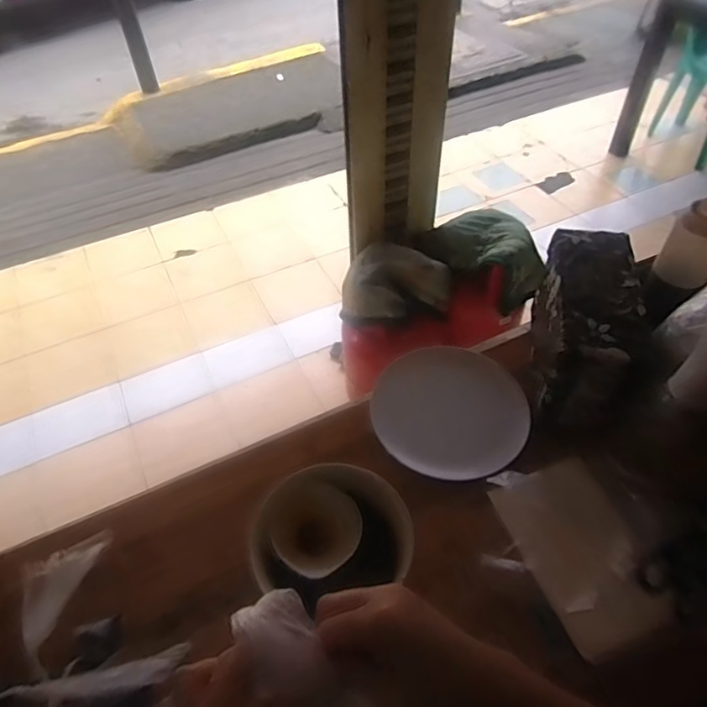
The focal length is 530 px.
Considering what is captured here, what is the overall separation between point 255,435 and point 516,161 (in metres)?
1.940

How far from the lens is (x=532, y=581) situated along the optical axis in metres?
0.613

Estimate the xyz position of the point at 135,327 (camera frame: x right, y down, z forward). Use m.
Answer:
(-0.839, -0.102, 2.054)

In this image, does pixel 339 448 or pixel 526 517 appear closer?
pixel 526 517

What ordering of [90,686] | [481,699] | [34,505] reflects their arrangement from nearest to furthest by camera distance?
[481,699] < [90,686] < [34,505]

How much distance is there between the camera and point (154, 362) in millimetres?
1949

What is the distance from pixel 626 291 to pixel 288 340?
141.5 cm

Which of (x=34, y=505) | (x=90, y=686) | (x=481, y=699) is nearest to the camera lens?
(x=481, y=699)

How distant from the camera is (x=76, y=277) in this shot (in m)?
2.238

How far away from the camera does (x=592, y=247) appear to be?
73.5 centimetres

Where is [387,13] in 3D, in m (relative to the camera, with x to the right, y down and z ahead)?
(0.069, -0.692, 1.085)

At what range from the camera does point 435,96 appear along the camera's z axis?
126.8 cm

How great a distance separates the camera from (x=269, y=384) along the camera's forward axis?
186.9 centimetres

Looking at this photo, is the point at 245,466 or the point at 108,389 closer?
the point at 245,466

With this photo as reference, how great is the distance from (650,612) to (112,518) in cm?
65.0

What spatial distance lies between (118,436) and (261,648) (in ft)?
5.167

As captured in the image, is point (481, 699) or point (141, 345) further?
point (141, 345)

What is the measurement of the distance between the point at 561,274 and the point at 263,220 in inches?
75.53

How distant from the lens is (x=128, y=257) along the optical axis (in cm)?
229.9

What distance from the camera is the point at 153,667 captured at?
56.3cm

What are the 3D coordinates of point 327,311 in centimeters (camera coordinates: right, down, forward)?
(-10.0, -16.0, 201.6)

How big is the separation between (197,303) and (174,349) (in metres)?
0.236

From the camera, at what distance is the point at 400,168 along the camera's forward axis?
54.39 inches
